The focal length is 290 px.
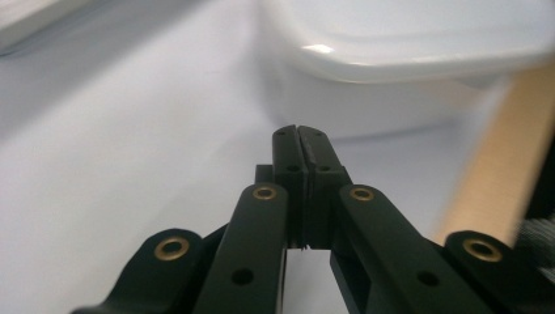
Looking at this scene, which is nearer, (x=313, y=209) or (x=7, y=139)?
(x=313, y=209)

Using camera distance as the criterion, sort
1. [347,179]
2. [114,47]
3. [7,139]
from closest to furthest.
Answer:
[347,179]
[7,139]
[114,47]

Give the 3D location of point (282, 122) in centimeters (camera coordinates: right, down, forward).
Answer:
(0.2, -2.0, 15.9)

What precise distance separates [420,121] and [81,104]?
192 millimetres

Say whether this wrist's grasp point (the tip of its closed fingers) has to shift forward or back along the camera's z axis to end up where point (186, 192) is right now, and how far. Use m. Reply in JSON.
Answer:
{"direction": "forward", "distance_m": 0.025}

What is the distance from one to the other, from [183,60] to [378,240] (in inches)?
6.14

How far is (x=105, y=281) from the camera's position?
0.116 m

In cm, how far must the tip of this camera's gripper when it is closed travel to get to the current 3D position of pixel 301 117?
5.7

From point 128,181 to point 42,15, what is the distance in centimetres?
11.7

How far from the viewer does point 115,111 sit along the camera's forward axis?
0.151 m

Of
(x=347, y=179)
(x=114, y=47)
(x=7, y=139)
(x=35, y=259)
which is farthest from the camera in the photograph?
(x=114, y=47)

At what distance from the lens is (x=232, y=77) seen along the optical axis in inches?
6.68

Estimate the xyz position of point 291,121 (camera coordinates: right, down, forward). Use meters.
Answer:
(0.008, -0.020, 0.160)

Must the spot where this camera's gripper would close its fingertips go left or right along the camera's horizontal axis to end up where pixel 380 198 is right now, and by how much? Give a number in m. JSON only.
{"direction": "right", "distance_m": 0.017}

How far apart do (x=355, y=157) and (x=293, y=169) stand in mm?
76

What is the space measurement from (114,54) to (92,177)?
7.9cm

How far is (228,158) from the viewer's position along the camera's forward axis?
0.478 ft

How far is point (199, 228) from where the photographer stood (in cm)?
13.0

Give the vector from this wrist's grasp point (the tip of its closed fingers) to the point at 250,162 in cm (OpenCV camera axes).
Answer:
(-2.4, 0.1, 3.5)

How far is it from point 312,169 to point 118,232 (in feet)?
0.311

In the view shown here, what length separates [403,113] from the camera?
17.2 centimetres

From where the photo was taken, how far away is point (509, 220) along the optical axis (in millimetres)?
165

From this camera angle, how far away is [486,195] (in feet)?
0.557

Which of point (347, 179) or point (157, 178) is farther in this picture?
point (157, 178)

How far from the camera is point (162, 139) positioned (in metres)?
0.147

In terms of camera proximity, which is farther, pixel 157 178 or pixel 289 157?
pixel 157 178

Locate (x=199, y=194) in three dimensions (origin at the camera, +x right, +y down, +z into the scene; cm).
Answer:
(-3.7, 1.8, 13.6)
